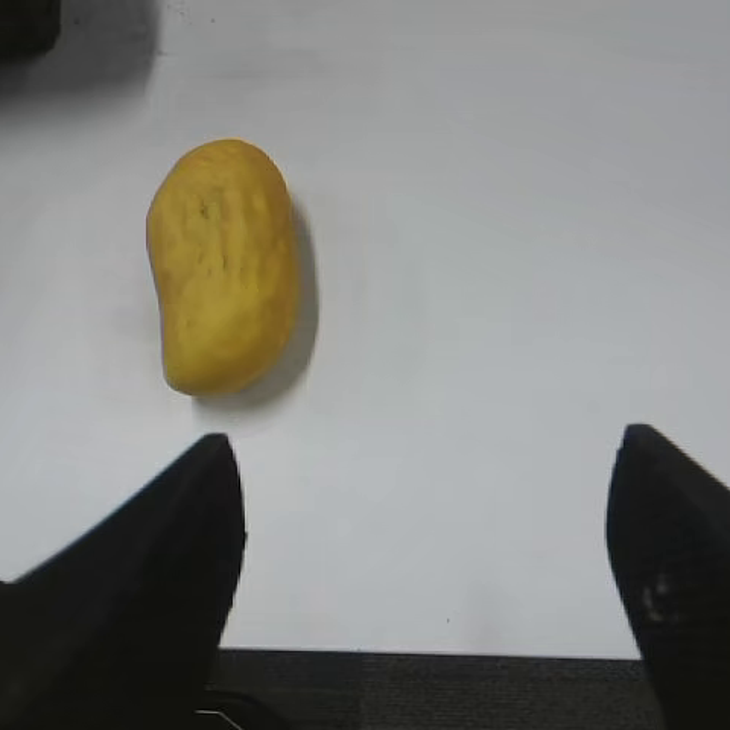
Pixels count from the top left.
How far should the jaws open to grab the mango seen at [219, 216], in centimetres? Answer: About 5.8 cm.
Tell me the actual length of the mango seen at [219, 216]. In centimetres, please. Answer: About 10.8 cm.
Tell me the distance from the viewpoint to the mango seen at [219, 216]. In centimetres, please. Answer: About 30.5 cm.
